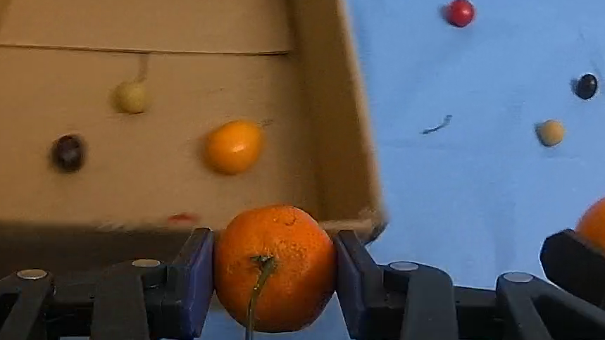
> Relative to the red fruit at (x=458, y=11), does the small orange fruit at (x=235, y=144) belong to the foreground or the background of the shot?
the foreground
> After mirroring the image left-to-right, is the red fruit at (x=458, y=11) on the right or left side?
left
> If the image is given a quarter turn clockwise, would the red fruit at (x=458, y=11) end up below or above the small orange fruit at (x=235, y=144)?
below
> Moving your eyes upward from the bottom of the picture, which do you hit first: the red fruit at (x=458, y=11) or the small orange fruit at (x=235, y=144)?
the small orange fruit
